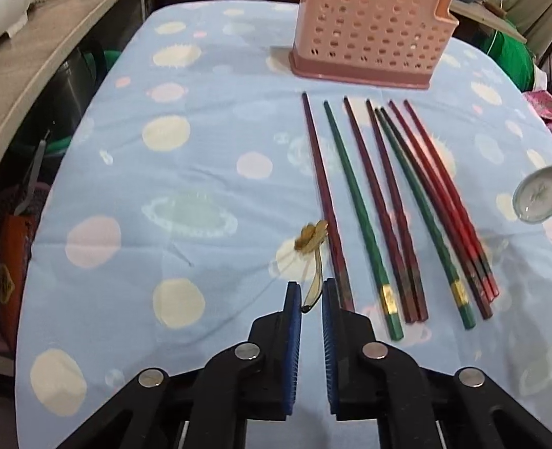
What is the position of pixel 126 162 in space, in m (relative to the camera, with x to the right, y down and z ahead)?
(-0.128, -0.051, 0.244)

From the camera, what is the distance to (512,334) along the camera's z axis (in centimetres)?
19.5

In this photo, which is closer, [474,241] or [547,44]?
[474,241]

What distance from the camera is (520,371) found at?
0.18 metres

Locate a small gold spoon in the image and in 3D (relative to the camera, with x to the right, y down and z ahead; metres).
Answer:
(312, 238), at (0.026, 0.010, 0.226)

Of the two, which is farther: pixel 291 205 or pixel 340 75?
pixel 340 75

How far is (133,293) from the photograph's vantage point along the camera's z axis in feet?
0.63

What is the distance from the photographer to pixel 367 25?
0.889ft

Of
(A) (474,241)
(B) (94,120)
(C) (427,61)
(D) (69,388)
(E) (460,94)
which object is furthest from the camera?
(E) (460,94)

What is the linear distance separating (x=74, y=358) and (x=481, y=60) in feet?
2.41

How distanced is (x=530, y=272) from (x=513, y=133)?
22.2 cm

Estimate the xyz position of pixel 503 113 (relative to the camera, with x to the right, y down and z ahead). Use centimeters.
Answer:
(33.3, -16.3, 35.7)

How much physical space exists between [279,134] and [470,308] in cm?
22.1

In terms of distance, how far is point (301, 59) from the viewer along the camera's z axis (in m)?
0.32

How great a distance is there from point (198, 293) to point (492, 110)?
0.44 m

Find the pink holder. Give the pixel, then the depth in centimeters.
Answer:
(368, 24), 27.0 centimeters

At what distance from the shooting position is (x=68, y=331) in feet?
0.56

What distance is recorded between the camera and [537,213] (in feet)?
0.63

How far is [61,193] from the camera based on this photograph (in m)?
0.22

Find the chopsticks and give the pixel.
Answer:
(398, 211)
